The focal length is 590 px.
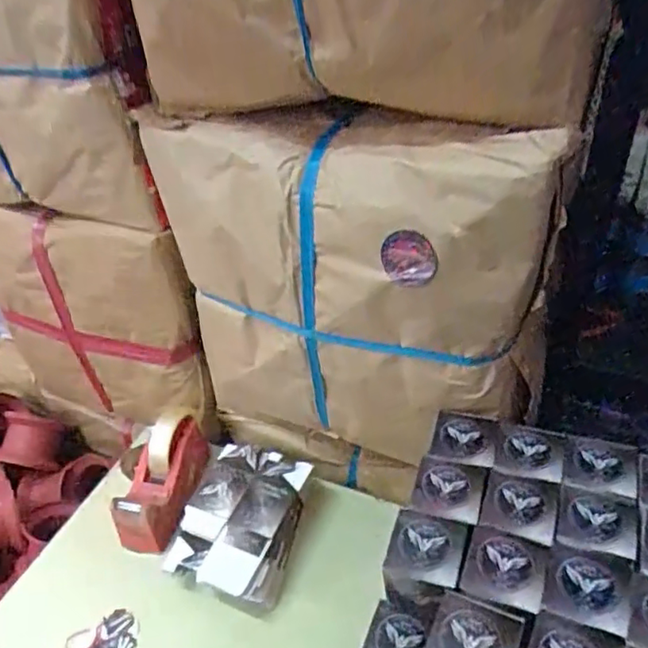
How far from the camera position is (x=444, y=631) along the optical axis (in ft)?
1.41

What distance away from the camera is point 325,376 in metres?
0.64

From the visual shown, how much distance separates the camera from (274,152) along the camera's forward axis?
0.53 m

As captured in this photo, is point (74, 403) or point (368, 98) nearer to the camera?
point (368, 98)

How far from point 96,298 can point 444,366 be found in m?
0.45

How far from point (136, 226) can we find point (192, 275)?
0.09 metres

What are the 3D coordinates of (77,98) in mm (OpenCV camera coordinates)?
(-234, -214, 560)

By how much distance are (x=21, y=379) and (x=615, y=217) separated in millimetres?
998

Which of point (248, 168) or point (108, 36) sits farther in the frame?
point (108, 36)

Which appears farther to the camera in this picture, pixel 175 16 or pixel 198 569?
pixel 198 569

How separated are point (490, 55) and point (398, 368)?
28.5 cm

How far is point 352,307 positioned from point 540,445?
8.65 inches

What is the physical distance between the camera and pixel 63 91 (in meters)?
0.56

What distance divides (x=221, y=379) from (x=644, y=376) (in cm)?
54.5

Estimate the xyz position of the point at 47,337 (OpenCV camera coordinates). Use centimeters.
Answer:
(-39.8, 2.0, 84.7)

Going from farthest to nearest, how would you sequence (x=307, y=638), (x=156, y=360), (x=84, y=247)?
(x=156, y=360), (x=84, y=247), (x=307, y=638)

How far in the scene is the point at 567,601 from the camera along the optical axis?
439 mm

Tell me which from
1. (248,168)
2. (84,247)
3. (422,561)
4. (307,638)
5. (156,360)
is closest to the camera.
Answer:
(422,561)

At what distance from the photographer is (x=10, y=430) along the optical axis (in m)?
0.95

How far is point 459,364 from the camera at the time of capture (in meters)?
0.56

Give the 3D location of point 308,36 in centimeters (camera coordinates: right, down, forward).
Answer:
(-1.2, -21.3, 43.8)

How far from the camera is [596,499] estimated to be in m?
0.50

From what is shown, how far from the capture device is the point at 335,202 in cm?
49.9
